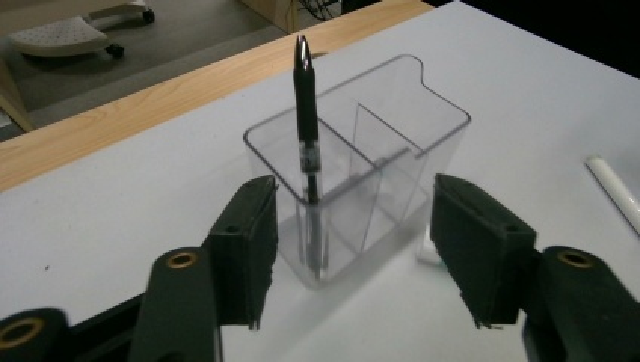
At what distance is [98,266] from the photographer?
228mm

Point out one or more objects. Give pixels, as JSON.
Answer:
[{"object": "clear plastic two-compartment holder", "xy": [393, 174]}, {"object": "black pen", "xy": [305, 136]}]

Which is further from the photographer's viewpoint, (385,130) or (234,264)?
(385,130)

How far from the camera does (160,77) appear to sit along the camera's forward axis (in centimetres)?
138.2

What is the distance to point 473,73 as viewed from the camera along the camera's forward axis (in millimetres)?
382

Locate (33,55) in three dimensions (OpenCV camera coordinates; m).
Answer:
(-1.287, -0.568, 1.462)

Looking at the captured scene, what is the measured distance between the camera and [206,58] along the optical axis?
1.48 metres

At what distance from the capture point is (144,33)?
159.8cm

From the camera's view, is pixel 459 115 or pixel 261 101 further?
pixel 261 101

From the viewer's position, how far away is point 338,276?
22.6 cm

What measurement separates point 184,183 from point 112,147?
86 millimetres

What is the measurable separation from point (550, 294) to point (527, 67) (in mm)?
425

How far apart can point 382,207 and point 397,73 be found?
0.09 metres

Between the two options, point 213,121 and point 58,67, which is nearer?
point 213,121

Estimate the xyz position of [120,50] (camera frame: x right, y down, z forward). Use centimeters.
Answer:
(-89.0, -58.1, 144.2)

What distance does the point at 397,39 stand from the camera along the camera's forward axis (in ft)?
1.40

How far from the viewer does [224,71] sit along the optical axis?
0.41 m

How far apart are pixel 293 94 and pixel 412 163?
206 mm
